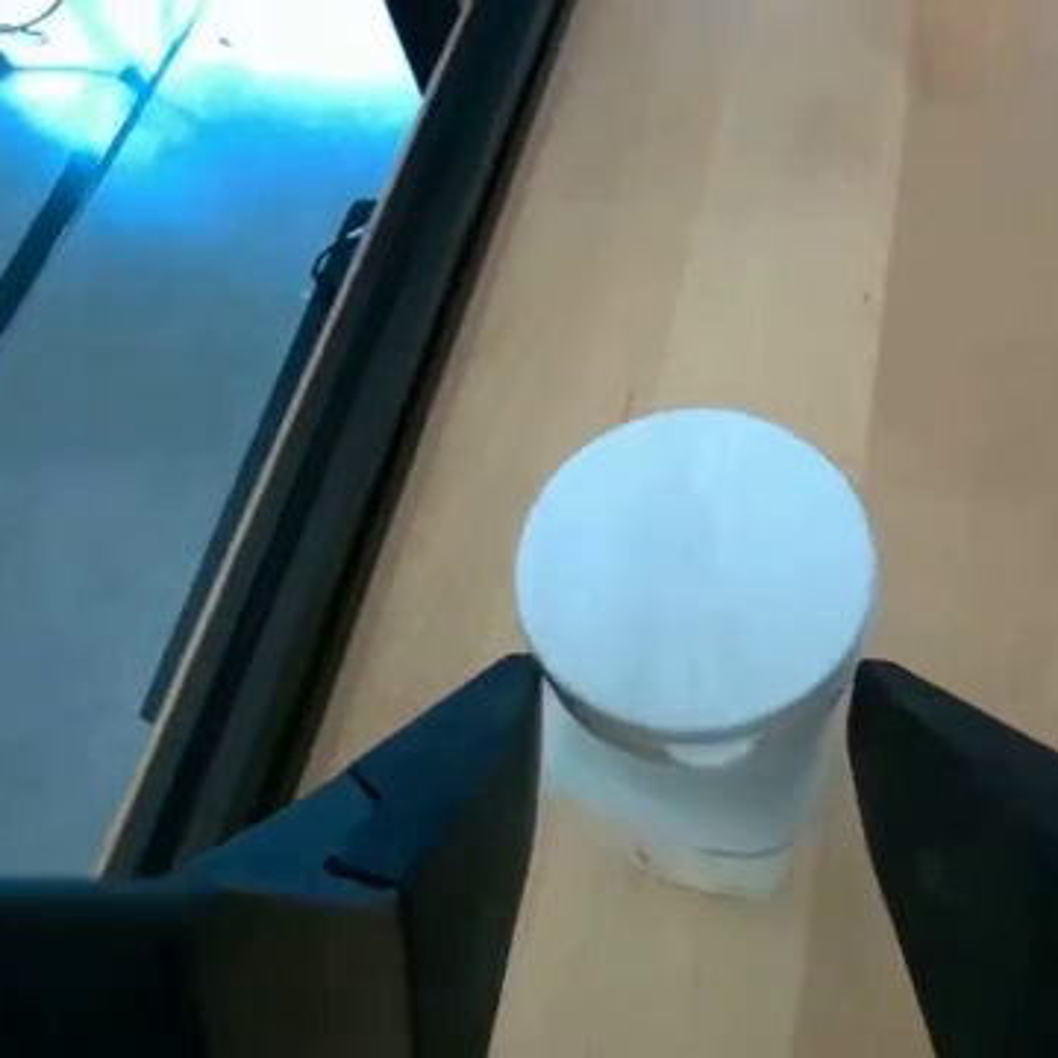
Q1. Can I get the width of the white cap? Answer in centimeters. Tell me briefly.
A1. About 3.6cm.

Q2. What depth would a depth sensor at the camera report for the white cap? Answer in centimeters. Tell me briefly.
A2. It's roughly 9.8cm from the lens.

